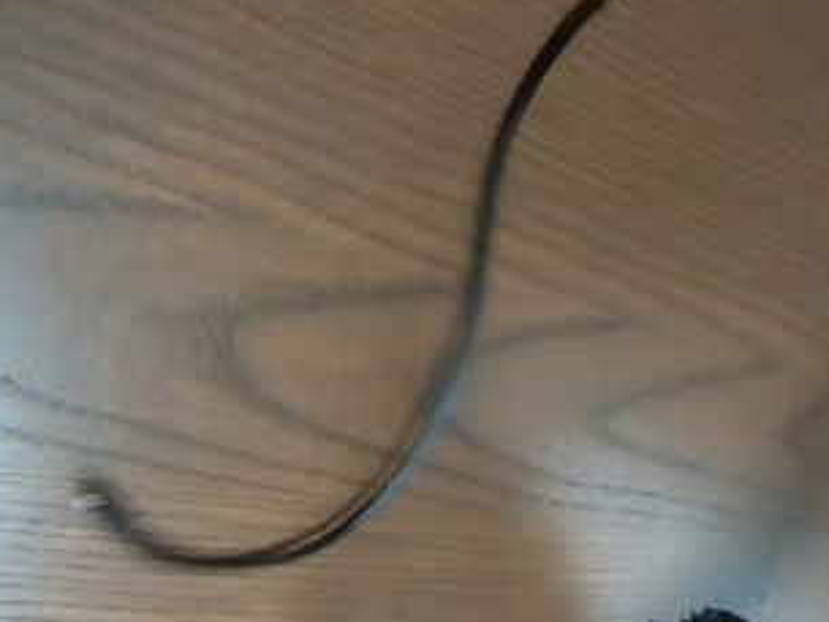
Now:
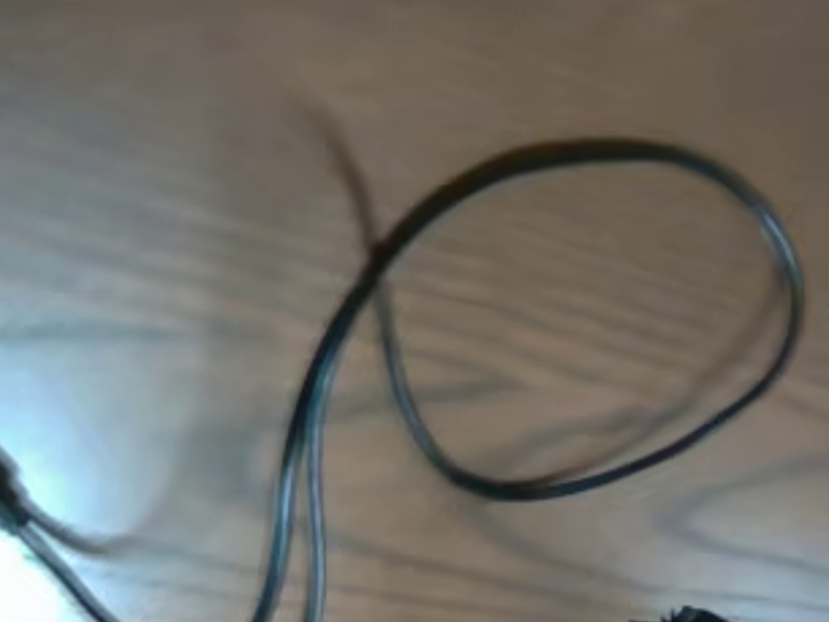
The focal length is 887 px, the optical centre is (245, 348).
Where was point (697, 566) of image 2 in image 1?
[609, 464]
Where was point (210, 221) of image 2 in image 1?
[227, 98]
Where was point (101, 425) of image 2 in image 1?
[98, 299]
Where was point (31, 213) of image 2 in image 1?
[50, 72]
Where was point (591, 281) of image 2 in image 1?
[564, 191]
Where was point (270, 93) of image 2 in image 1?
out of view
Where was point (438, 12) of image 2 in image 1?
out of view
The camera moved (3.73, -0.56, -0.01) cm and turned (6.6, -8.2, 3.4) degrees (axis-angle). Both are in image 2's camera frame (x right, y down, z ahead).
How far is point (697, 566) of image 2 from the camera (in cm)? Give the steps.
Match in image 1: (609, 464)
Lens distortion: small
Corrected for the turn = (609, 464) rotated by (-6.6, 8.2, -3.4) degrees = (788, 555)
Shift in x = 788 - 697 = 91 px
Pixels from centre = 788 - 245 = 543 px
Depth = (focal length · move right - pixels from centre · move ahead) / shift = (887 · 3.73 - 543 · (-0.01)) / 91 = (3308.51 - (-5.43)) / 91 = 3313.94 / 91 = 36.4 cm
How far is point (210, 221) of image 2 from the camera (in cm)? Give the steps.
Match in image 1: (227, 98)
Lens distortion: small
Corrected for the turn = (227, 98) rotated by (-6.6, 8.2, -3.4) degrees = (342, 202)
Shift in x = 342 - 210 = 132 px
Pixels from centre = 342 - 245 = 97 px
Depth = (focal length · move right - pixels from centre · move ahead) / shift = (887 · 3.73 - 97 · (-0.01)) / 132 = (3308.51 - (-0.97)) / 132 = 3309.48 / 132 = 25.1 cm
